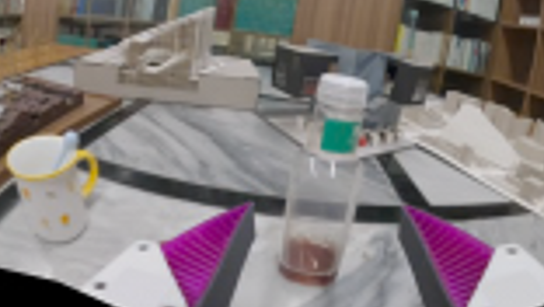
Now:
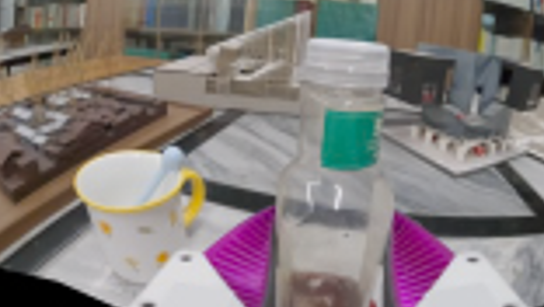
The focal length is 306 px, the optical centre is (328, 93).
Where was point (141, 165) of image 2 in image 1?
[49, 145]
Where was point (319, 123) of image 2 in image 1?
moved
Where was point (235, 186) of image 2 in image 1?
[129, 168]
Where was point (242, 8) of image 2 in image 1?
out of view
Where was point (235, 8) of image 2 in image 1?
out of view
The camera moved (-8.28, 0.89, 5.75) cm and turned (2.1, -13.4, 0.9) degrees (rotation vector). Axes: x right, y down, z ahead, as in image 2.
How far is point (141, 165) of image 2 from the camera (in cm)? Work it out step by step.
Match in image 1: (49, 145)
Lens distortion: too large to triangulate
Estimated depth ≈ 23.5 cm
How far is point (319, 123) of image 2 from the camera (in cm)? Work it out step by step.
Match in image 1: it moved, so can't triangulate
Estimated depth ≈ 12.6 cm
